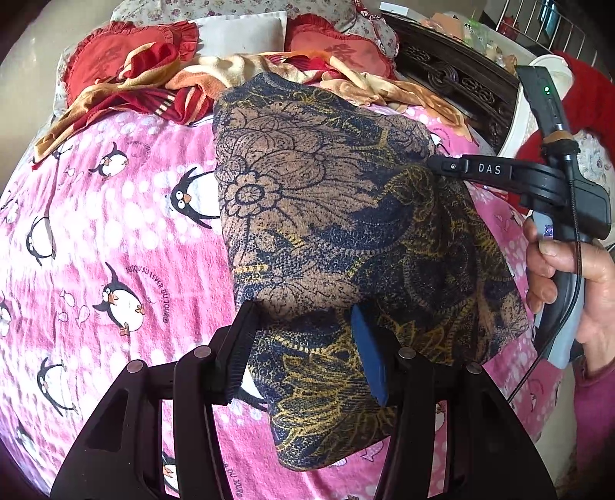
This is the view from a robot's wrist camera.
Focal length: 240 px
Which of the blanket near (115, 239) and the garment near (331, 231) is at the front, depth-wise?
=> garment
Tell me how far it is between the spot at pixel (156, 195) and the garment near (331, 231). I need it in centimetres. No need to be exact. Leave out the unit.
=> 14
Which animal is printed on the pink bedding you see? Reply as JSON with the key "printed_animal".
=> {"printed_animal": "penguin"}
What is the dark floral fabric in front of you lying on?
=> A pink blanket
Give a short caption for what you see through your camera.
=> Folded floral cloth on a bed
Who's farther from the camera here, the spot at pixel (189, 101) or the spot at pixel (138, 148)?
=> spot at pixel (189, 101)
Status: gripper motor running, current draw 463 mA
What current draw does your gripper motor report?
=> The gripper motor reports a current draw of 463 mA.
